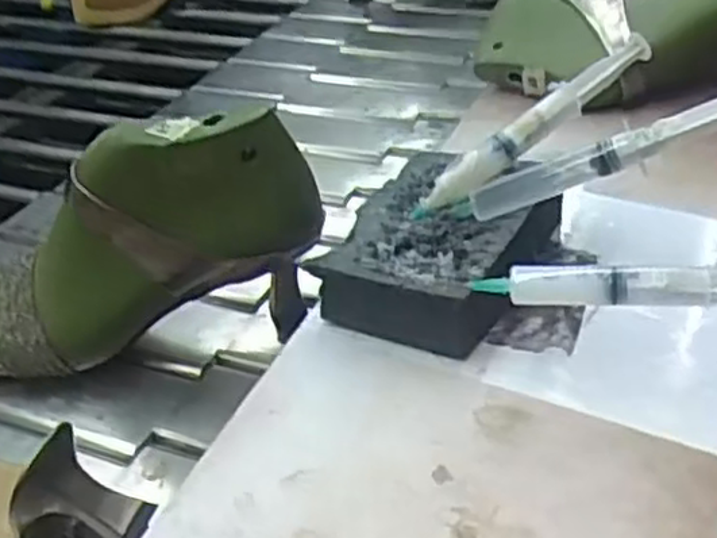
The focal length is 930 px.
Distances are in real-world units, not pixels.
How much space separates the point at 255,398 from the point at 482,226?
0.443ft

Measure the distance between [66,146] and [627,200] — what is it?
18.16 inches

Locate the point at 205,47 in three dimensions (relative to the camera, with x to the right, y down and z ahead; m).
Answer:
(-0.157, -0.227, 0.953)

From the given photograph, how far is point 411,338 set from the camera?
0.43 meters

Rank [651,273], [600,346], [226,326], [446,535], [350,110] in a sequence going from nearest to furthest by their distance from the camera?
[446,535] < [651,273] < [600,346] < [226,326] < [350,110]

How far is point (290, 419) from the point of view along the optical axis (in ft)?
1.29

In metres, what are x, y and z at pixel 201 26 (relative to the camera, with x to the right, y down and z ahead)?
(-0.170, -0.263, 1.005)

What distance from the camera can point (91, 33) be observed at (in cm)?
99.6

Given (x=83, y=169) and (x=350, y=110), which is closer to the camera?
(x=83, y=169)

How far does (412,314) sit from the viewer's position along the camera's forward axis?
1.385ft

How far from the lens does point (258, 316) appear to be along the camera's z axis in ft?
1.81

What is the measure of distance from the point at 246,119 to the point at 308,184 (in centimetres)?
4.8

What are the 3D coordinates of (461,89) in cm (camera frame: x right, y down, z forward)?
(8.8, -15.4, 79.9)

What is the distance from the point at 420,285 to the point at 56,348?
212mm

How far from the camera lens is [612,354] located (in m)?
0.42

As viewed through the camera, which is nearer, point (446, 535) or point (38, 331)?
point (446, 535)

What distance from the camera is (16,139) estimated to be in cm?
78.6

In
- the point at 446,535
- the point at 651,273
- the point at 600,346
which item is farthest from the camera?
the point at 600,346

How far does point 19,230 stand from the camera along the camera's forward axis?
647mm

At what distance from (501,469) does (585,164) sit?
150mm

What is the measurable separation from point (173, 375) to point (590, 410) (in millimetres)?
237

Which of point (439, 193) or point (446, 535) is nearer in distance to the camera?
point (446, 535)

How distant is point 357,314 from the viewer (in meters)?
0.44
